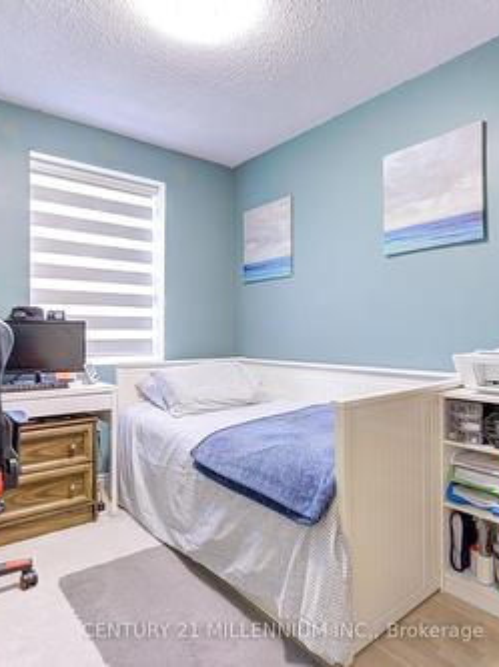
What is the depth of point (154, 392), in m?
2.896
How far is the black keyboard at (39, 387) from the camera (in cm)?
240.7
